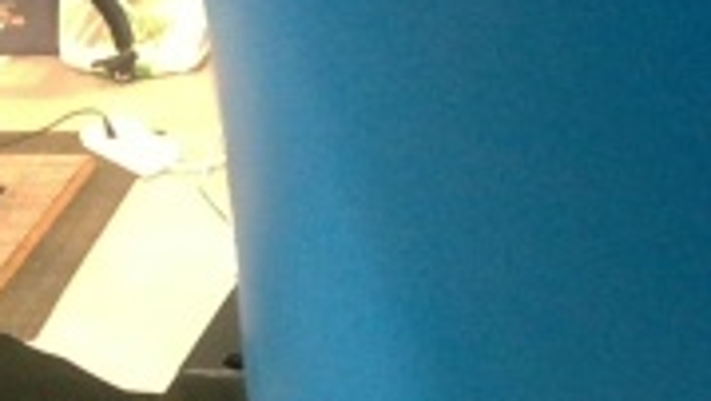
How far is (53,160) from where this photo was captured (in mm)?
2318

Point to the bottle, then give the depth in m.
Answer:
[669,160], 0.041 m

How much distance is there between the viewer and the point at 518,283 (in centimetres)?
4.6

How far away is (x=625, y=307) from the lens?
4.5cm

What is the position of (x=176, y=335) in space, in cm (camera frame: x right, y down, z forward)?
(-33.4, 25.9, 170.1)

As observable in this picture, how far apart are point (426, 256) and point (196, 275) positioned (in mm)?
1852

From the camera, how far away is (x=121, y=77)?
290.0 centimetres

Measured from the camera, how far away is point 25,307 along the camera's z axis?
6.080 feet

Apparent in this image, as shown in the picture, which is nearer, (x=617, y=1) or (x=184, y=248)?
(x=617, y=1)

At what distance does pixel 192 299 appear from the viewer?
5.882 ft

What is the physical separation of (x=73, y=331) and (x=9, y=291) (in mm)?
237

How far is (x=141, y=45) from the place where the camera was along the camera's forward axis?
311.3 centimetres

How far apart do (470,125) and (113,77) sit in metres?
2.983

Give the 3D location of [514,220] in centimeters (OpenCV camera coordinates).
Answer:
(0.8, 0.1, 4.5)

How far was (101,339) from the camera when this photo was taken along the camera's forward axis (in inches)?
68.06

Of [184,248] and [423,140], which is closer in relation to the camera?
[423,140]
